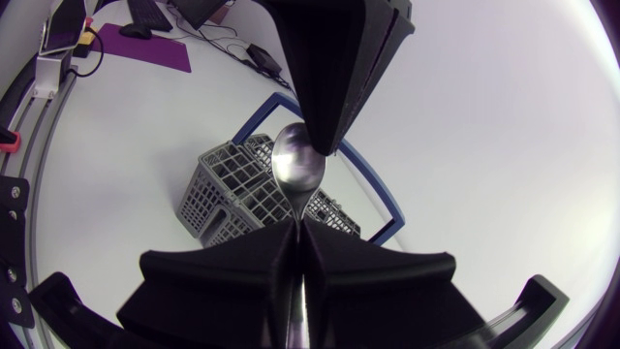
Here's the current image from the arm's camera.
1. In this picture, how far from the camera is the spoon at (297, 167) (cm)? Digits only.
10.3
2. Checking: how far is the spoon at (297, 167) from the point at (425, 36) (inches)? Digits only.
35.0
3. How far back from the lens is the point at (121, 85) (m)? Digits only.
0.334
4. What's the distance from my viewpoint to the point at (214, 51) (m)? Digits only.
0.810
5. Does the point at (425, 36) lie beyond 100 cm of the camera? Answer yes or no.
No
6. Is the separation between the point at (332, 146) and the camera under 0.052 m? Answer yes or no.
No
